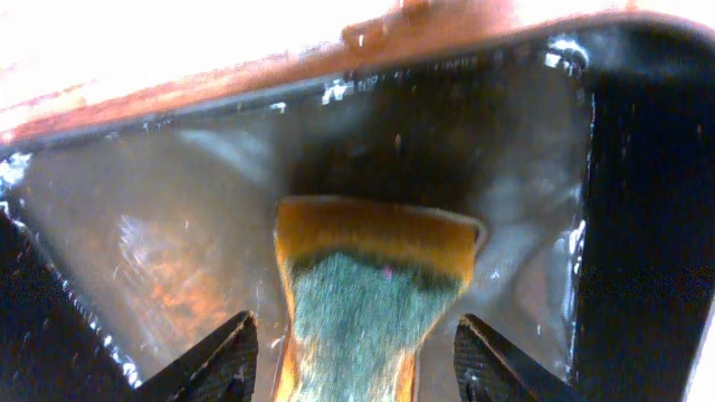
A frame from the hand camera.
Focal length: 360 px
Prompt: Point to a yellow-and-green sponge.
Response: (374, 290)

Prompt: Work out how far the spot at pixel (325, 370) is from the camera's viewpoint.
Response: Looks like 100 mm.

